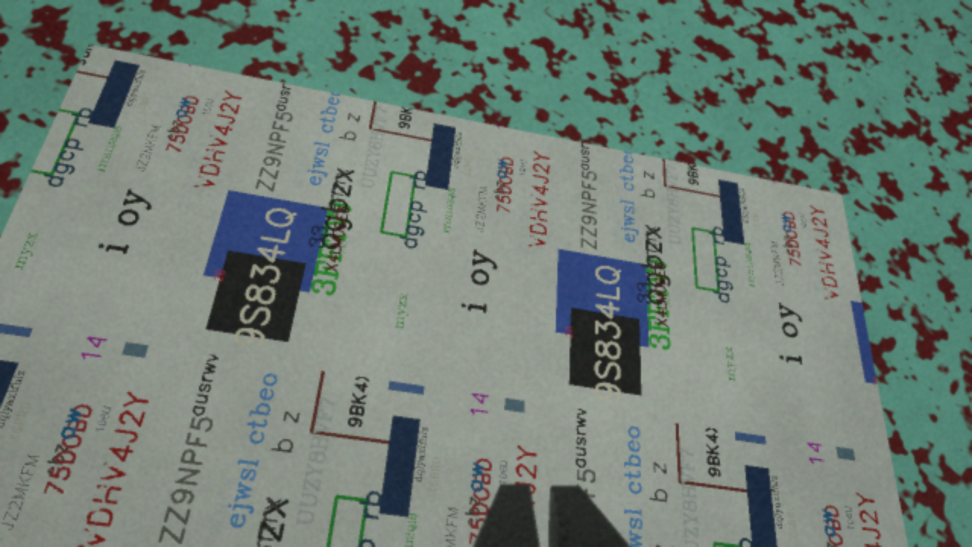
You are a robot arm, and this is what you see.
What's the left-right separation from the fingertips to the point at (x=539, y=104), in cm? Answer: Right: 1.0 centimeters.
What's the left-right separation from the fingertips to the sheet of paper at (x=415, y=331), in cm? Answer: Left: 3.4 centimeters.
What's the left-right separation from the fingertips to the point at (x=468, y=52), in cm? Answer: Left: 1.9 centimeters.
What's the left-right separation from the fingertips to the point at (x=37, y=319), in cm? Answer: Left: 14.3 centimeters.
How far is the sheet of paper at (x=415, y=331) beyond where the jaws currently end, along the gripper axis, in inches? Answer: 3.8 inches.
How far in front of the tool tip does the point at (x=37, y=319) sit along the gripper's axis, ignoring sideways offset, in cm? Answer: 7.4 centimeters.
